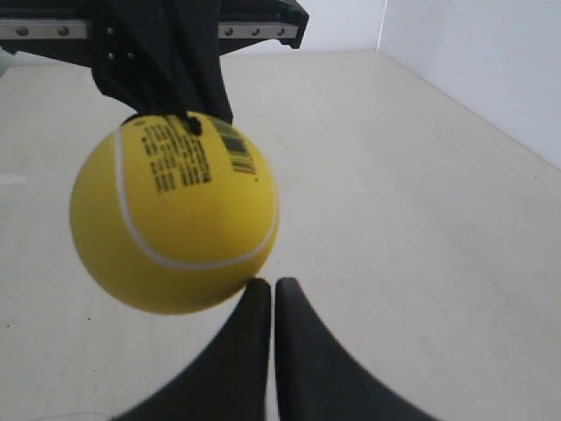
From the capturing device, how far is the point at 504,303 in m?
0.33

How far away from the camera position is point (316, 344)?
0.271 feet

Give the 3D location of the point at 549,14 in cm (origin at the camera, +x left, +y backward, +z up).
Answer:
(-31.1, -50.2, 20.3)

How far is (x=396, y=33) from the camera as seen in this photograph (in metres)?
0.84

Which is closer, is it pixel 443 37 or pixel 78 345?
pixel 78 345

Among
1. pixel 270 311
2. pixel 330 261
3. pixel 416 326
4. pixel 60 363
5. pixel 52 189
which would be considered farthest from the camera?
pixel 52 189

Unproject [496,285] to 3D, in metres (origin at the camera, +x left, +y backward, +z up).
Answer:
(-0.171, -0.343, -0.075)

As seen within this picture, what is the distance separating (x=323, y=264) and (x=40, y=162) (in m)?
0.33

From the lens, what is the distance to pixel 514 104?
57.2 centimetres

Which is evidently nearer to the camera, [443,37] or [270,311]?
[270,311]

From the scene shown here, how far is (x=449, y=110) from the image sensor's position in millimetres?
657

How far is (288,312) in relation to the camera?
0.10m

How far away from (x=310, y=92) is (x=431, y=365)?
502 millimetres

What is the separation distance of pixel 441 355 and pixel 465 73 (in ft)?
1.65

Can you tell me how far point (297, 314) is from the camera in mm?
94

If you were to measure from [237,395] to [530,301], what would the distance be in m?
0.33

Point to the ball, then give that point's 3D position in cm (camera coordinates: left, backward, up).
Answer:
(173, 216), at (2.4, -9.9, -0.6)

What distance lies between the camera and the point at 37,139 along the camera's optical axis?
1.714 feet
